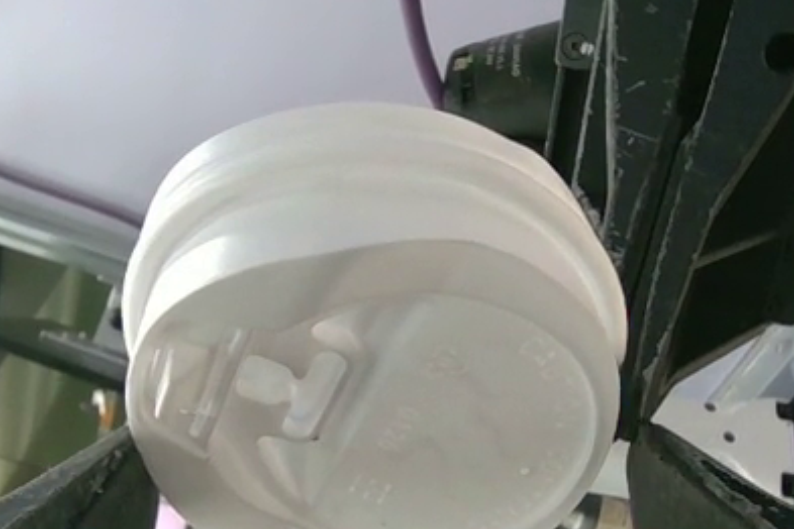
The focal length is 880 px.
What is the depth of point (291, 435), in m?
0.144
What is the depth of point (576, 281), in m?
0.132
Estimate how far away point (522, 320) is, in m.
0.132
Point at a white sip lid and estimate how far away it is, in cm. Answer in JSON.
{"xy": [374, 322], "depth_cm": 13.3}
